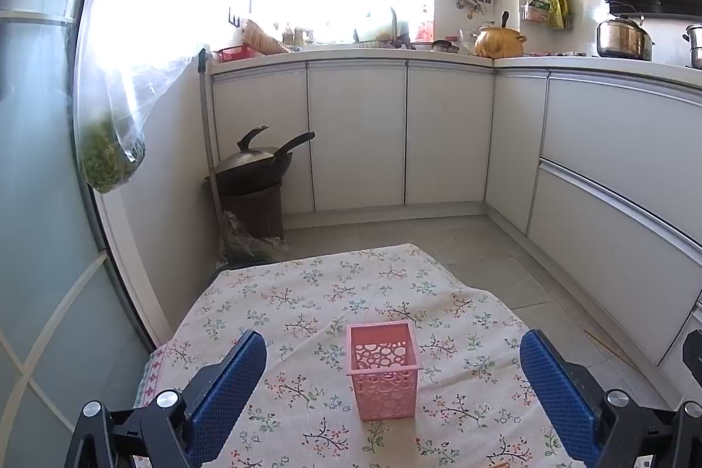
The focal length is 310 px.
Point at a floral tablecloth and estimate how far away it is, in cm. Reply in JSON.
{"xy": [304, 291], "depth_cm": 55.2}
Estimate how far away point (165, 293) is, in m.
0.652
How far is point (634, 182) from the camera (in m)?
0.610
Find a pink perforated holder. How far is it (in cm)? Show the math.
Pixel: (382, 377)
Endpoints: (348, 374), (421, 368)
Apparent span = √((421 − 348)² + (374 − 368)²) = 73 px
True span ≈ 7.1 cm
Depth = focal length × true span / apparent span = 310 × 7.1 / 73 = 30.2 cm
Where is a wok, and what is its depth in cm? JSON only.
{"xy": [253, 164], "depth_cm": 88.8}
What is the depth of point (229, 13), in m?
1.021
